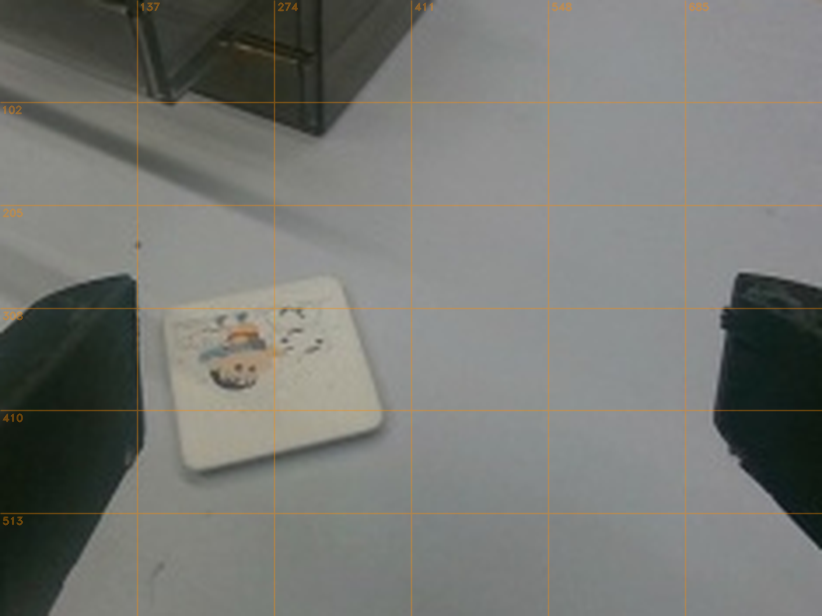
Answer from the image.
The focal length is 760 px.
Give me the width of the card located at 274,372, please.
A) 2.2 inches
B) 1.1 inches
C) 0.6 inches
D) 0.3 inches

A

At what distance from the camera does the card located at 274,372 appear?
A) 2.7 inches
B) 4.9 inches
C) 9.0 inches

C

